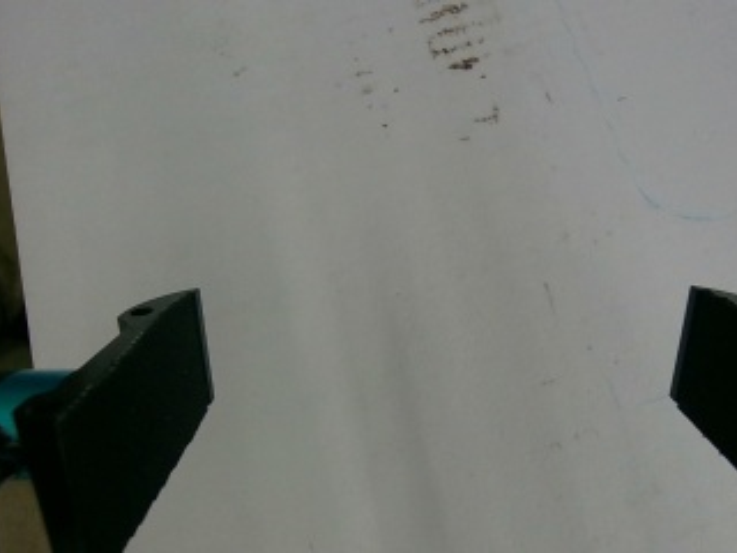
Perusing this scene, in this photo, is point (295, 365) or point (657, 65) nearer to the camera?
point (295, 365)

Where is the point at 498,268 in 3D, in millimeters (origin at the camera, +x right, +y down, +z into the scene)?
(62, -4, 237)

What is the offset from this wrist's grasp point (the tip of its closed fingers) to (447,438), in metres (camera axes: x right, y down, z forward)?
(0.022, 0.065, 0.107)

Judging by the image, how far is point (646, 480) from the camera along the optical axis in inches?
8.41

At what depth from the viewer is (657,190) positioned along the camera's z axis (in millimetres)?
246

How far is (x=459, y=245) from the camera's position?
0.240 metres

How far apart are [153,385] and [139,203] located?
19.1 centimetres

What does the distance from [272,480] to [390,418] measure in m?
0.057

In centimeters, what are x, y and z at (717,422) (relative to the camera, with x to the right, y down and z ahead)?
(6.0, 2.5, 8.3)

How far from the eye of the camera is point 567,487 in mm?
214

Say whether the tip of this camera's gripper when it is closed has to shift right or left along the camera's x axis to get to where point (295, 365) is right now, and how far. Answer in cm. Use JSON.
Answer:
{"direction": "left", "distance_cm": 4.5}

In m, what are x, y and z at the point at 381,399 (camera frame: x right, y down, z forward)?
(0.006, 0.055, 0.224)

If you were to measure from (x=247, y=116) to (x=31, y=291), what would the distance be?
0.132m

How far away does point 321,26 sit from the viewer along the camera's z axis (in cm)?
26.9

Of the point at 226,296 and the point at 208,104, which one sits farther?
the point at 208,104

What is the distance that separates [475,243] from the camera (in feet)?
0.788

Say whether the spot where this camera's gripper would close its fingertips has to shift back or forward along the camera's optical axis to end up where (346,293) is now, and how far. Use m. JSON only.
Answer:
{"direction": "forward", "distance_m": 0.123}

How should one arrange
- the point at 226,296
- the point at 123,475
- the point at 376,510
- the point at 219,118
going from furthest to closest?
the point at 219,118
the point at 226,296
the point at 376,510
the point at 123,475

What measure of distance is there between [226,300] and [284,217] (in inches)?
1.88

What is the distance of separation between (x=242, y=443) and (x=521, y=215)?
167 millimetres

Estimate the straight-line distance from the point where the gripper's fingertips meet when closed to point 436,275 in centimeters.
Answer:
12.7

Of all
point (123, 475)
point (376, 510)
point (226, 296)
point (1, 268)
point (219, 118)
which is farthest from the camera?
point (1, 268)

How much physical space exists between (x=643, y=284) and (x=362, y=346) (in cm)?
13.7

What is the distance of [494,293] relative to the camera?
0.234 meters

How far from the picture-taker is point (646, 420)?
0.721ft

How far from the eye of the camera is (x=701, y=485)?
213 millimetres

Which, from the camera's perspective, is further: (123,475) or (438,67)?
(438,67)
